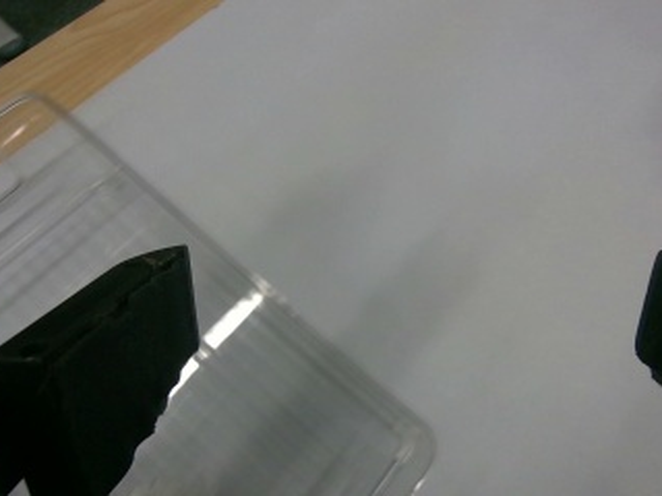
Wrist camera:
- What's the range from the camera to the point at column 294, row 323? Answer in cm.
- approx. 25.9 centimeters
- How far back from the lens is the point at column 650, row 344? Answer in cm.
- approx. 8.0 centimeters
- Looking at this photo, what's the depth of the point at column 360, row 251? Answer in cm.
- approx. 27.4 centimeters
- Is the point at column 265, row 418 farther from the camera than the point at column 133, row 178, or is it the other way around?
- the point at column 133, row 178
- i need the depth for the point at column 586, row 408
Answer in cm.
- approx. 23.2 centimeters
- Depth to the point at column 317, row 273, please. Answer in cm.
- approx. 27.0 centimeters
